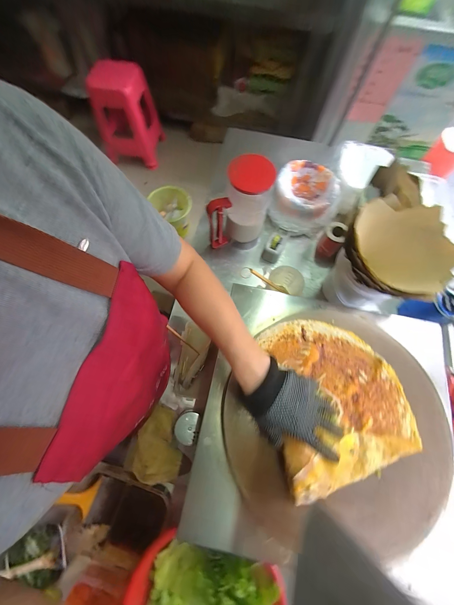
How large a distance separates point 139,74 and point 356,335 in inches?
83.59

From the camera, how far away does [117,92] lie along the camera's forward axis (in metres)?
1.55

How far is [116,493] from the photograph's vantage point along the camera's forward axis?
52.2 cm

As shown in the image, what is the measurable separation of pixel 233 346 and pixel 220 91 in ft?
7.62

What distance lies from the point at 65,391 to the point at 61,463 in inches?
2.45

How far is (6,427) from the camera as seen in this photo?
0.17 m

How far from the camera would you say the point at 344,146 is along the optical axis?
771 millimetres

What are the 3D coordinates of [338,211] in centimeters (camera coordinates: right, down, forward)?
(38.8, -31.8, 80.1)

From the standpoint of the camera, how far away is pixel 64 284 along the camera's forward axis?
20.0 centimetres

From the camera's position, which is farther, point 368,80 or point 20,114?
point 368,80

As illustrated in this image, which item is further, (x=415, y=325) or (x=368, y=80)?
(x=368, y=80)

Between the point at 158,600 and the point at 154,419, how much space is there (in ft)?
0.99

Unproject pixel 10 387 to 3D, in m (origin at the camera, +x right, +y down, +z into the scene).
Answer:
(-0.168, 0.066, 0.179)

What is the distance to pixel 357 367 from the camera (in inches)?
17.12

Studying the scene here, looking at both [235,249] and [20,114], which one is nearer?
[20,114]

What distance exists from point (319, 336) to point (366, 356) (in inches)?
3.67

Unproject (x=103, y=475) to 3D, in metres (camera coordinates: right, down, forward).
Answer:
(-0.278, 0.390, 0.519)

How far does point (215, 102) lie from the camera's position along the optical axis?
1993 mm

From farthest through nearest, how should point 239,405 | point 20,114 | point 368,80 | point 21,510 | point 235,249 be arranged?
point 368,80 > point 235,249 > point 239,405 > point 21,510 > point 20,114

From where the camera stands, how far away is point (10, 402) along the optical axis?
179 mm

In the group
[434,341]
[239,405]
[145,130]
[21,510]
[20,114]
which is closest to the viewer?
[20,114]

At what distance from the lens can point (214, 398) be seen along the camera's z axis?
444 mm

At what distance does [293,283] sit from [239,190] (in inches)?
11.90
